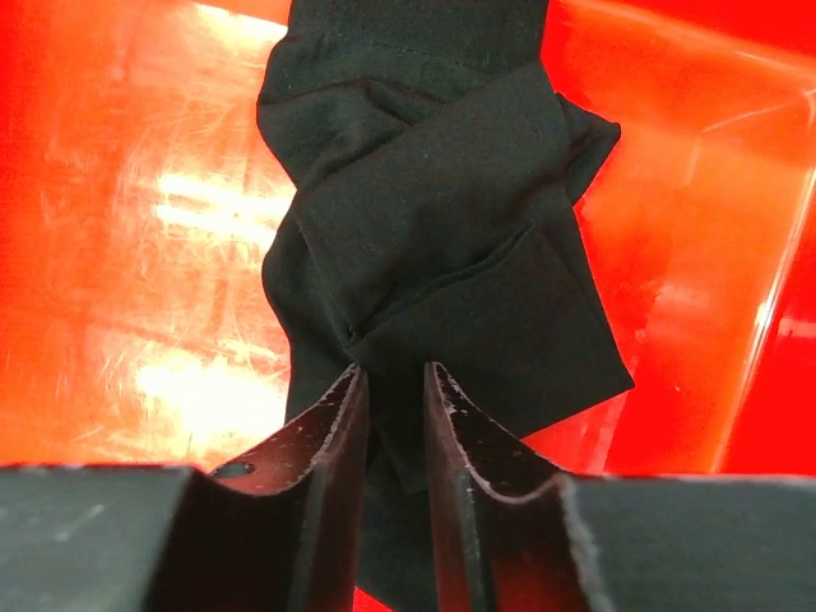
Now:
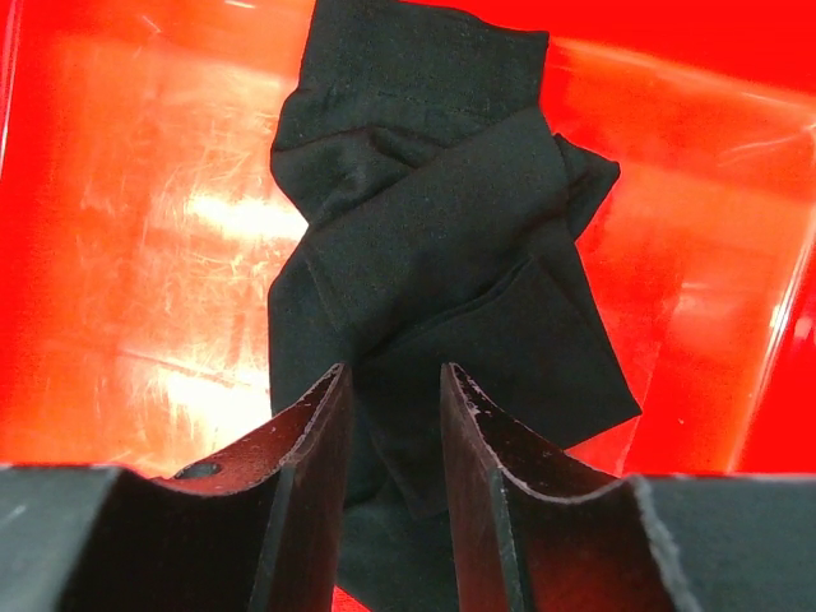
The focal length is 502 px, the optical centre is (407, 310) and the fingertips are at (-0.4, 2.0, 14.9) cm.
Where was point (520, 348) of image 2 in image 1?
[517, 317]
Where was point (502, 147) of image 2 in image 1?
[504, 103]
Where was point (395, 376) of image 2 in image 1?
[390, 345]
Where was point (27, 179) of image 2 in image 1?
out of view
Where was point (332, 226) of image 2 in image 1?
[324, 184]
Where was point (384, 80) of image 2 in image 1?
[379, 30]
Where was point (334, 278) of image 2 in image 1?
[328, 239]
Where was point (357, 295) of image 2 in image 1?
[353, 256]
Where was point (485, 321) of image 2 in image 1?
[482, 289]
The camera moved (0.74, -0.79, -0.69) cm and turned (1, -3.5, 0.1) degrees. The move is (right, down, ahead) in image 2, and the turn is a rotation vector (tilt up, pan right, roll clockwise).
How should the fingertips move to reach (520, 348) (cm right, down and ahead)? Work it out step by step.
Match in image 1: (517, 317)
Lens distortion: small
Without the rotation = (517, 317) rotated by (-1, 3.5, -0.1) degrees = (550, 326)
Parallax in x = 550 - 520 = 30 px
Pixels from centre = 550 - 407 = 143 px
Depth = (focal length × move right - pixels from centre × move ahead) / parallax = (502 × 0.74 - 143 × (-0.69)) / 30 = (371.48 - (-98.67)) / 30 = 470.15 / 30 = 15.7 cm
Right of the camera = (x - centre x) × depth / focal length = (520 - 407) × 15.7 / 502 = 3.5 cm
Down from the camera = (y - centre y) × depth / focal length = (348 - 310) × 15.7 / 502 = 1.2 cm
From the fingertips = (right, down, depth) - fingertips = (3.5, 1.2, 15.7) - (-0.4, 2.0, 14.9) = (3.9, -0.8, 0.8) cm
If I closed now, would that point be between the fingertips? maybe
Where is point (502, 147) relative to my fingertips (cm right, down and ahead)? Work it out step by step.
Match in image 1: (504, 103)
Lens distortion: small
Without the rotation = (504, 103) rotated by (-1, 3.5, -0.1) degrees = (535, 110)
Parallax in y = 110 - 147 = -37 px
Pixels from centre = 110 - 310 = -200 px
Depth = (focal length × move down - pixels from centre × move ahead) / parallax = (502 × (-0.79) - (-200) × (-0.69)) / (-37) = (-396.58 - 138) / (-37) = -534.58 / (-37) = 14.4 cm
Right of the camera = (x - centre x) × depth / focal length = (502 - 407) × 14.4 / 502 = 2.7 cm
Down from the camera = (y - centre y) × depth / focal length = (147 - 310) × 14.4 / 502 = -4.7 cm
From the fingertips = (right, down, depth) - fingertips = (2.7, -4.7, 14.4) - (-0.4, 2.0, 14.9) = (3.1, -6.7, -0.5) cm
If I closed now, would that point be between the fingertips? no
